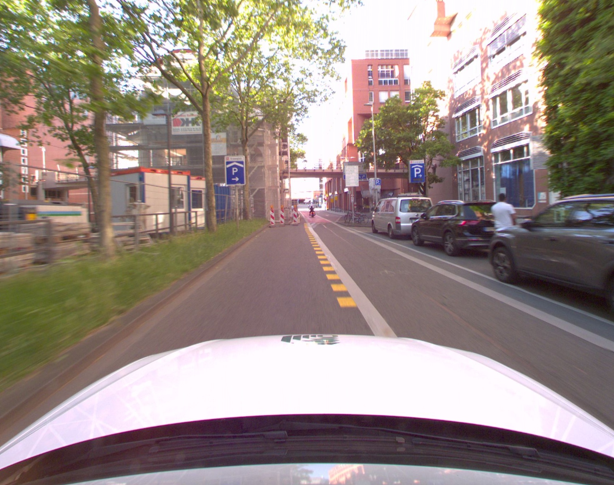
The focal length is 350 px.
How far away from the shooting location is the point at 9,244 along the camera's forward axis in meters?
6.21

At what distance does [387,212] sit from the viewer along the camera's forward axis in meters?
16.3

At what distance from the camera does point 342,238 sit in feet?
51.8

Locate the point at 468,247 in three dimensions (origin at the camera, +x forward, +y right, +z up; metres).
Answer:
(9.76, 4.48, -0.11)

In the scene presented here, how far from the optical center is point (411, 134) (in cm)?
2405

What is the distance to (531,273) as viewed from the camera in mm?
6125

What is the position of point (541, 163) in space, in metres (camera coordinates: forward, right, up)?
(16.43, 11.26, 3.77)

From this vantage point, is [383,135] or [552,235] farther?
[383,135]

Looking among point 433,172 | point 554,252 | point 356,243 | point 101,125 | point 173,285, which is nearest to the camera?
point 554,252

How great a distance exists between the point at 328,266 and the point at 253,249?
14.3 feet

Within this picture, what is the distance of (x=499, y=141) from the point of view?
2154cm

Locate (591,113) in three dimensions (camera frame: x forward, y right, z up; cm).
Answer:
(1232, 1041, 467)

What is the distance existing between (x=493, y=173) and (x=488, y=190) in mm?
1298

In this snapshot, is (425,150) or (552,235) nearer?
(552,235)

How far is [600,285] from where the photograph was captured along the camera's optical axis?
464 cm

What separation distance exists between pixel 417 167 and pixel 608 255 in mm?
19778

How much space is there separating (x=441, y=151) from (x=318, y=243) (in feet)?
49.0

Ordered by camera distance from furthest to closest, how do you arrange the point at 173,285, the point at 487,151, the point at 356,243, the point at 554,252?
1. the point at 487,151
2. the point at 356,243
3. the point at 173,285
4. the point at 554,252

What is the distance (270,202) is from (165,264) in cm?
2464

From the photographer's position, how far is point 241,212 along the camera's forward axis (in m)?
28.2

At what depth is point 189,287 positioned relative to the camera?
22.0 feet

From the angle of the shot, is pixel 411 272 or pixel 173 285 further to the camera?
pixel 411 272

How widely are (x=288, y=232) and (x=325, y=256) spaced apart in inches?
381
